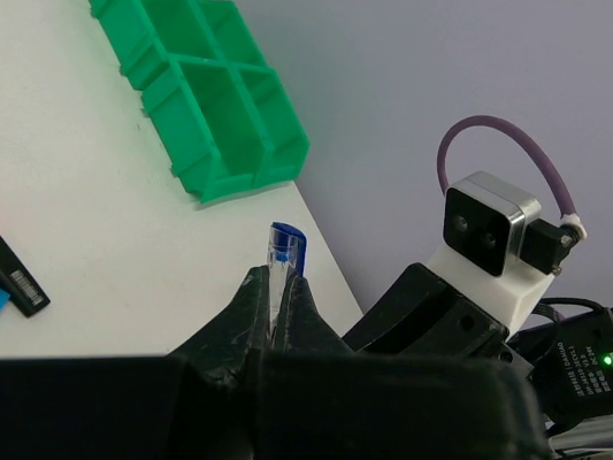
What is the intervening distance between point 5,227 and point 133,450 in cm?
43.9

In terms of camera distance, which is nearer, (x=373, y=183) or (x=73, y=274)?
(x=73, y=274)

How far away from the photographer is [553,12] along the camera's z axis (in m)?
0.616

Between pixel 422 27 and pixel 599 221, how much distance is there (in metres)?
0.387

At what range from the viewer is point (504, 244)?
0.713 feet

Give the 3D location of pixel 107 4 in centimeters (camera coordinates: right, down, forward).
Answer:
(-25.6, -29.1, 57.3)

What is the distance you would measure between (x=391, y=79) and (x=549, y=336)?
0.564 metres

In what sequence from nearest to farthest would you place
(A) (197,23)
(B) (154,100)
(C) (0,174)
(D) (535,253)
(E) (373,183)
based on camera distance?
(D) (535,253) < (C) (0,174) < (B) (154,100) < (A) (197,23) < (E) (373,183)

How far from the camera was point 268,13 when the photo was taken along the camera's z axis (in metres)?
0.814

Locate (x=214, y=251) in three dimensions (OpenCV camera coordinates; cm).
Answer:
(-11.9, 2.7, 58.2)

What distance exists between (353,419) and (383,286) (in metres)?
0.807

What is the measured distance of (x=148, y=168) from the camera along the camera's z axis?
55.3 centimetres

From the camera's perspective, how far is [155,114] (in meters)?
0.581

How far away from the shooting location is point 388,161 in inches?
30.32

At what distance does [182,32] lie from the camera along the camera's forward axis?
654mm

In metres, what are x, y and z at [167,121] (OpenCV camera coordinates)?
(-0.178, -0.139, 0.573)

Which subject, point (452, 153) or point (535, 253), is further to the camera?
point (452, 153)

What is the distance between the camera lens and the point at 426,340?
0.694 feet

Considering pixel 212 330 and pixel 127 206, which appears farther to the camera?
pixel 127 206

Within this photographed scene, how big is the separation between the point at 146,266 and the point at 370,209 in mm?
433

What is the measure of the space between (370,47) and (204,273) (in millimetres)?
462

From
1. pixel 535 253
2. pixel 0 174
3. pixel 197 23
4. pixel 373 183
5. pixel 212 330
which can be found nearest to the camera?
pixel 212 330

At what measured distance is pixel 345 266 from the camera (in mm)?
850
